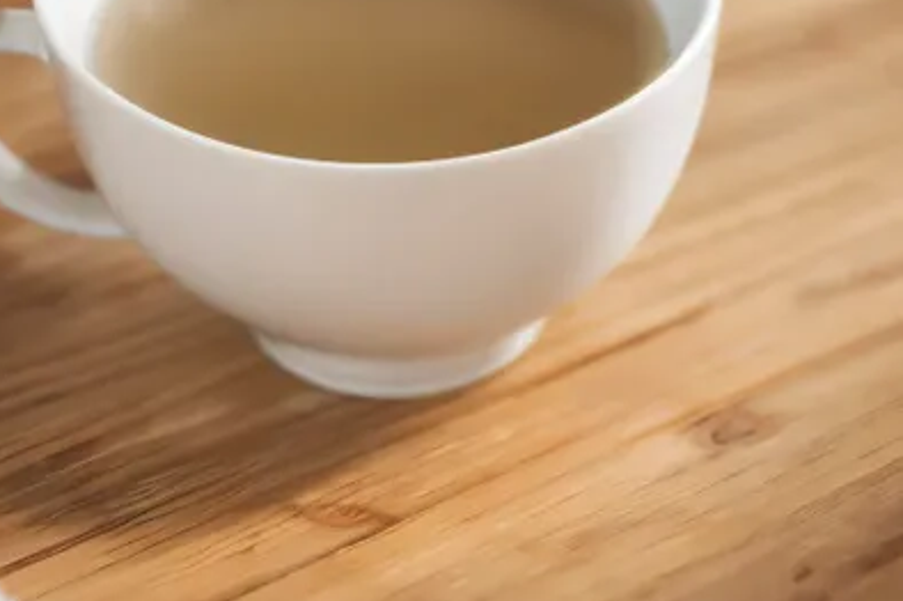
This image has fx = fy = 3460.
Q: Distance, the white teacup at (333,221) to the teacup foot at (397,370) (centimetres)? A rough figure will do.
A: About 4 cm
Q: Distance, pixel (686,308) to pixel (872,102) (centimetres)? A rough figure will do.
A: About 6 cm
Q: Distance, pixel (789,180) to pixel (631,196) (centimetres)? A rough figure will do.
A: About 7 cm
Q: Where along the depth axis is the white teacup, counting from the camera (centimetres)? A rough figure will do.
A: About 45 cm
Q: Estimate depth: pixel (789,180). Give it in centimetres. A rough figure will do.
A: About 54 cm
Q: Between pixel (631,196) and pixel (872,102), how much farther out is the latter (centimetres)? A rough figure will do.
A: About 8 cm
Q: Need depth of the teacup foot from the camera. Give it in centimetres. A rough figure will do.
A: About 49 cm
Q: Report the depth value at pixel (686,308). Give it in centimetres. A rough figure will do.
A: About 51 cm
